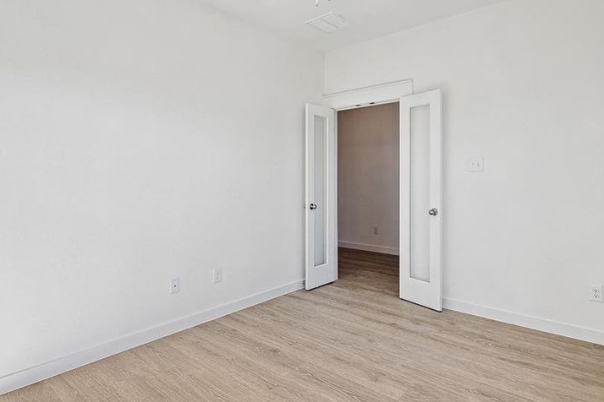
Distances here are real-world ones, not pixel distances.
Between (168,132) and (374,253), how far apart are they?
4.09 meters

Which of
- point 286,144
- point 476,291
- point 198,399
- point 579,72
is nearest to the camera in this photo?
point 198,399

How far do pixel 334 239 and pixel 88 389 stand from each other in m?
2.78

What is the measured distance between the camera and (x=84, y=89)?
2.47 meters

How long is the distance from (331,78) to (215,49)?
157cm

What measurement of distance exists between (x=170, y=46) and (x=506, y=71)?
281 cm

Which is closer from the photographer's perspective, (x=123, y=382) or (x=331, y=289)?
(x=123, y=382)

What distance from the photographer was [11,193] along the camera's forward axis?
220cm

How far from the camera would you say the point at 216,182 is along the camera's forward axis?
3.32 meters

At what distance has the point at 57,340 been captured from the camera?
95.1 inches

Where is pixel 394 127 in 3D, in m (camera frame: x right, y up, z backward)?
(1.51, 1.20, -5.94)

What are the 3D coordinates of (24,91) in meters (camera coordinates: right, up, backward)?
(-1.65, 0.66, -2.22)

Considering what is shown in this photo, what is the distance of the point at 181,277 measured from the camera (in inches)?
122

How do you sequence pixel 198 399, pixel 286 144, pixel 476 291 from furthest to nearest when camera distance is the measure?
1. pixel 286 144
2. pixel 476 291
3. pixel 198 399

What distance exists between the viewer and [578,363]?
8.09 ft

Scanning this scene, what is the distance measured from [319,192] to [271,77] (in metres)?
1.39

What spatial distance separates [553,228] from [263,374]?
2.46 meters

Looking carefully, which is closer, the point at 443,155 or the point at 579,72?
the point at 579,72

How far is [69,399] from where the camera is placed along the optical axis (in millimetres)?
2173

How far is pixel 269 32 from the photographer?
3.69 metres

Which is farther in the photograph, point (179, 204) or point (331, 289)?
point (331, 289)

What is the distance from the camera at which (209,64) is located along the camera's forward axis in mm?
3196

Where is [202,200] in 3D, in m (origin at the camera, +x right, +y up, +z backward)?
(-0.85, 0.01, -3.21)
